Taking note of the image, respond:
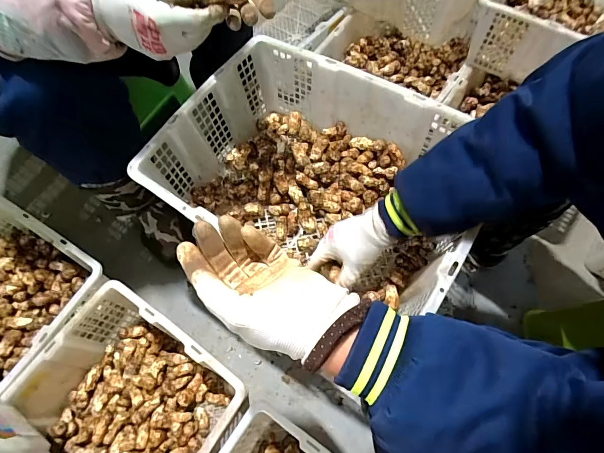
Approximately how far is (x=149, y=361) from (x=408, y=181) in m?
0.648

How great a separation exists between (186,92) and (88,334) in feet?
2.496

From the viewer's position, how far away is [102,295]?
692mm

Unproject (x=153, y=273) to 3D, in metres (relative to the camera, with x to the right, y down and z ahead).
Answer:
(-0.375, 0.120, 0.888)

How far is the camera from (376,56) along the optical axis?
3.475 ft

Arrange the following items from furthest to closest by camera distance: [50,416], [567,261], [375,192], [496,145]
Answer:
[567,261], [50,416], [375,192], [496,145]

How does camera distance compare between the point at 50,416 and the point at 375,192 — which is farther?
the point at 50,416

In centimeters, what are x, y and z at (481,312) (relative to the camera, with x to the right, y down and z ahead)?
(41.4, 19.8, 80.8)

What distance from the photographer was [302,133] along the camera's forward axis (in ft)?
2.292

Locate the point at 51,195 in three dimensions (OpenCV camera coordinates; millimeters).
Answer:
(-744, -92, 1040)

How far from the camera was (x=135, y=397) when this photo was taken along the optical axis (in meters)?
0.701

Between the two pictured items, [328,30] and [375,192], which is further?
[328,30]

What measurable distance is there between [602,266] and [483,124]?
66.6cm

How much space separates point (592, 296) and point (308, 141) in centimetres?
74.2

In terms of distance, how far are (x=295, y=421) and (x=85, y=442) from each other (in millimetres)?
443

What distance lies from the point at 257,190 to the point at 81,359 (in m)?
0.502

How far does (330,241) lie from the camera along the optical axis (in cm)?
52.8

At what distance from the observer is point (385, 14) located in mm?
924

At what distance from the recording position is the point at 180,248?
32.5cm

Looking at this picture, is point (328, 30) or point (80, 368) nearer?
point (80, 368)

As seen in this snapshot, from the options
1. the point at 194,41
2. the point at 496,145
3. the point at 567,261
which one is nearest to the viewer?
the point at 496,145

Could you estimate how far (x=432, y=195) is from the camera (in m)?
0.432

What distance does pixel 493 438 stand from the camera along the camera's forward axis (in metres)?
0.218
